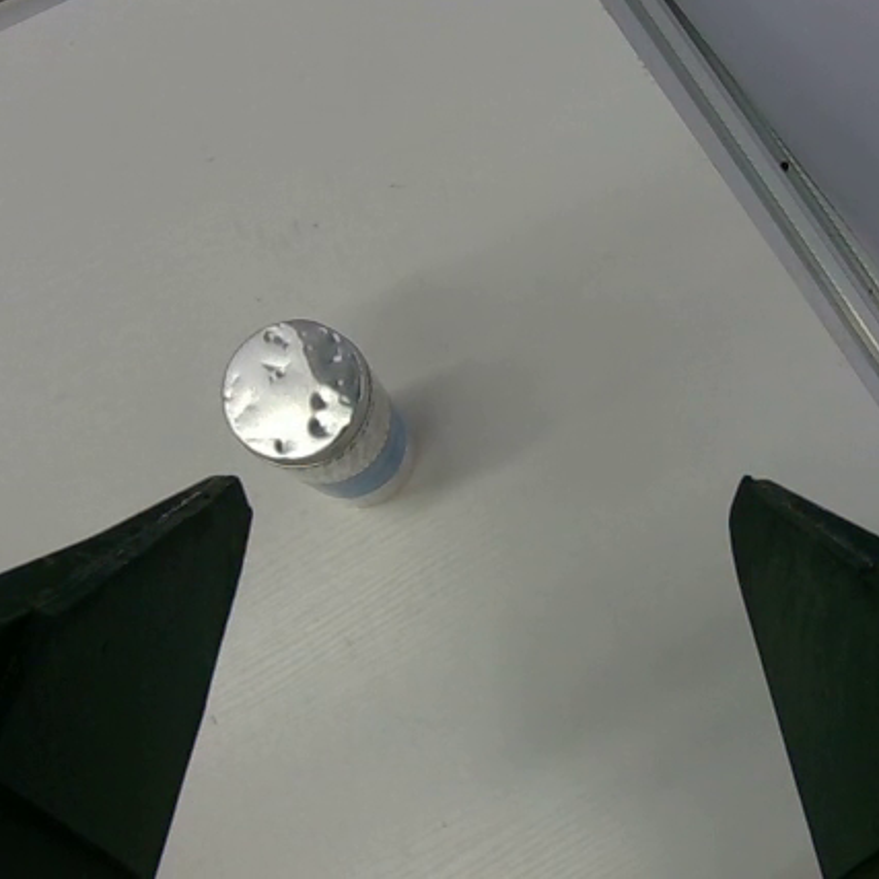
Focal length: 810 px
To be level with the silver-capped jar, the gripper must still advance 115 millimeters.
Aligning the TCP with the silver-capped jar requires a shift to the left.
